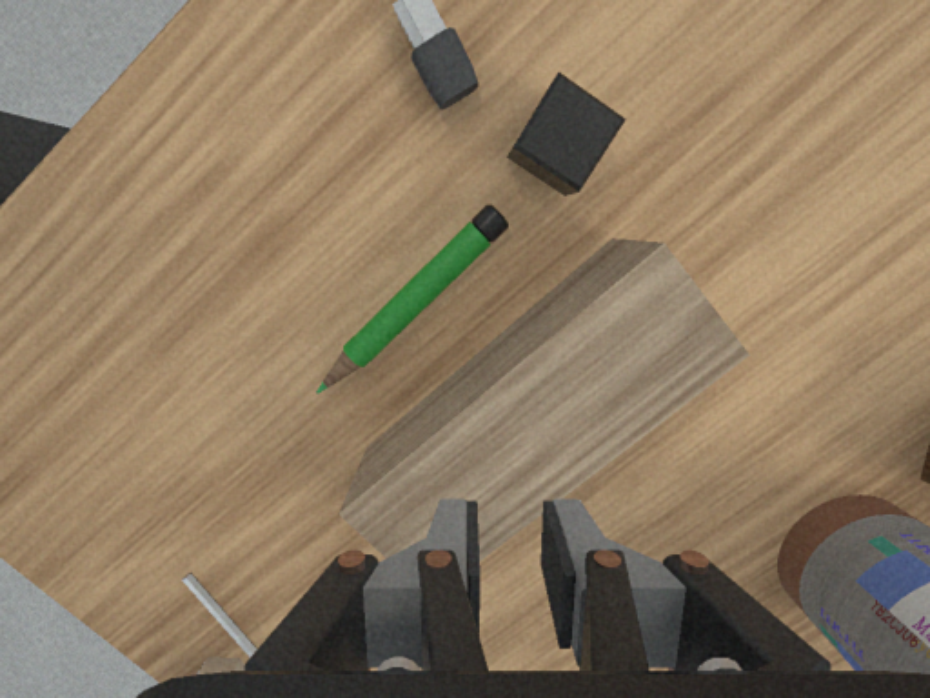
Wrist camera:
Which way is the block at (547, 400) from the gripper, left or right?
Right!
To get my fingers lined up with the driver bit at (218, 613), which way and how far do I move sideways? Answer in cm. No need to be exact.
Roughly 12 centimetres left.
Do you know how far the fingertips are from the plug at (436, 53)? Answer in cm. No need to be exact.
The plug at (436, 53) is 14 centimetres away.
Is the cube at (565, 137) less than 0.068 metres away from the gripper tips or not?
no
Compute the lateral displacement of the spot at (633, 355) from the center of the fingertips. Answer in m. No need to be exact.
It comes to 0.04 metres right.
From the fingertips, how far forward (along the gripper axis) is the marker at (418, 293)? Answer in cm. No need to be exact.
8 centimetres ahead.
